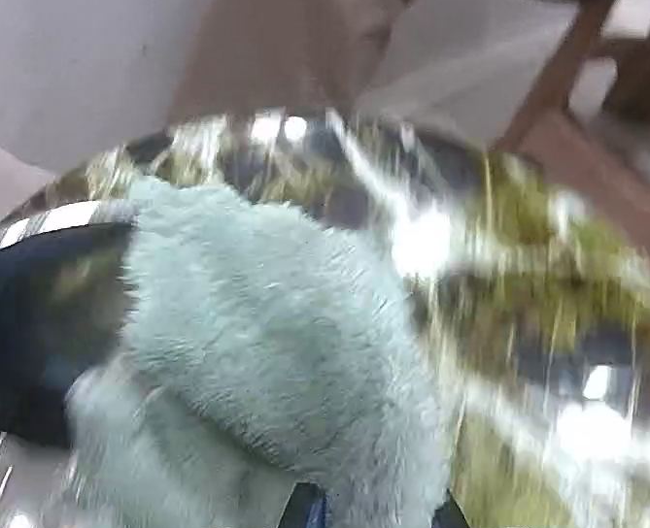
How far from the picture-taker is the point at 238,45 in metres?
0.741

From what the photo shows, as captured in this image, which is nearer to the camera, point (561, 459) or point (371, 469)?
point (371, 469)

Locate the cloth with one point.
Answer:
(260, 324)

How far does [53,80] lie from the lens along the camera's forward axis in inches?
27.90

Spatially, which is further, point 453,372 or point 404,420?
point 453,372

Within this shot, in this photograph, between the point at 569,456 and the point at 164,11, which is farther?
the point at 164,11

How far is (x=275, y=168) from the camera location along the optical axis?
28.3 cm

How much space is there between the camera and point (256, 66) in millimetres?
743

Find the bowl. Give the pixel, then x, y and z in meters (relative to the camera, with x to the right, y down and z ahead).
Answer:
[17,285], at (-0.079, 0.004, 0.176)

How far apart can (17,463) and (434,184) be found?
0.187 meters

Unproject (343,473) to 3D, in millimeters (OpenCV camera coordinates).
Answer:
(3, 37, 126)

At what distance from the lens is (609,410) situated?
0.229 metres

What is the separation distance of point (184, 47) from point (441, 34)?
1.414 ft

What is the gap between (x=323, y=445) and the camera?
0.132 meters

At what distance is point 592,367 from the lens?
239 mm

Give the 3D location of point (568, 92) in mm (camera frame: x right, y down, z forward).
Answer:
(289, -211, 827)

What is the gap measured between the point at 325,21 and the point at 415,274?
48.2 centimetres

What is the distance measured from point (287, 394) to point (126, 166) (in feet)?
0.558

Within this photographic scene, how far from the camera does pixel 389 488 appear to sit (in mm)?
119
